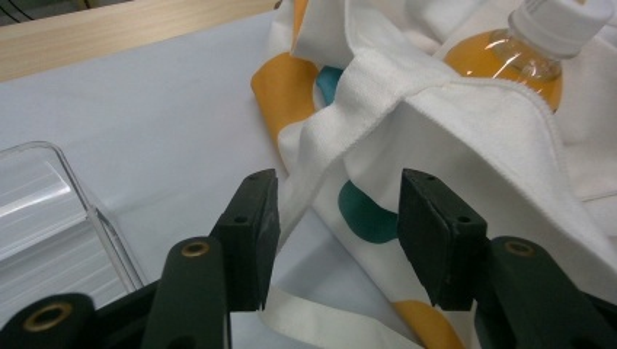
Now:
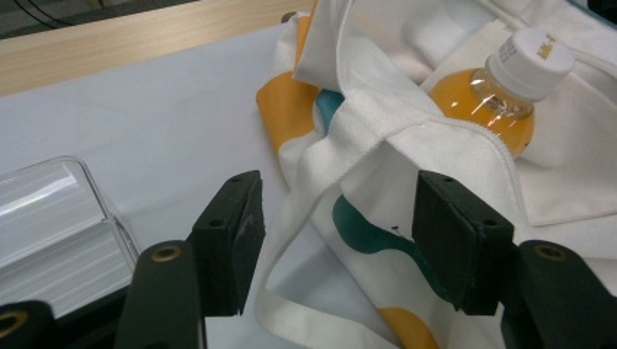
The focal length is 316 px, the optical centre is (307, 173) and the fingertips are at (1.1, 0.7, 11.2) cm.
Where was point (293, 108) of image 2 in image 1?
[291, 90]
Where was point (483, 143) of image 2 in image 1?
[519, 99]
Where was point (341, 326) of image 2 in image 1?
[353, 322]
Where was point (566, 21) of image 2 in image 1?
out of view
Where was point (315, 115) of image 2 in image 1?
[315, 97]
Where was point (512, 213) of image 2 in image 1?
[556, 181]
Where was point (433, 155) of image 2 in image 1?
[461, 115]
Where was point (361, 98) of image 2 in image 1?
[373, 55]
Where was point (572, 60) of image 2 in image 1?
[613, 5]
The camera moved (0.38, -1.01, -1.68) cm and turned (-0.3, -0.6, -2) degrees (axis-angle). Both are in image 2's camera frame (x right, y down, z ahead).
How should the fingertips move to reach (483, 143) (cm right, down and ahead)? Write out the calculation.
In image 1: (519, 99)
Lens distortion: small
With the camera's turn undone = (519, 99) rotated by (0.3, 0.6, 2) degrees = (527, 104)
Disparity in x = 527 - 483 = 44 px
Pixels from centre = 527 - 307 = 220 px
Depth = (focal length * move right - pixels from centre * move ahead) / disparity = (316 * 0.38 - 220 * (-1.68)) / 44 = (120.08 - (-369.6)) / 44 = 489.68 / 44 = 11.1 cm
Right of the camera = (x - centre x) * depth / focal length = (483 - 307) * 11.1 / 316 = 6.2 cm
Down from the camera = (y - centre y) * depth / focal length = (143 - 173) * 11.1 / 316 = -1.1 cm
Offset = (right, down, depth) - fingertips = (6.2, -1.1, 11.1) - (1.1, 0.7, 11.2) = (5.1, -1.8, -0.1) cm
If I closed now, would that point be between the fingertips? no
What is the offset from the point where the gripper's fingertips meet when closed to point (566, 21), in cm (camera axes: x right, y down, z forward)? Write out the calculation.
In image 1: out of view, so can't triangulate
Depth ≈ 20.3 cm
Right of the camera ≈ 16.9 cm
Down from the camera ≈ -9.9 cm
Offset = (right, down, depth) - fingertips = (16.9, -9.9, 20.3) - (1.1, 0.7, 11.2) = (15.8, -10.6, 9.1) cm
If I closed now, would that point be between the fingertips? no
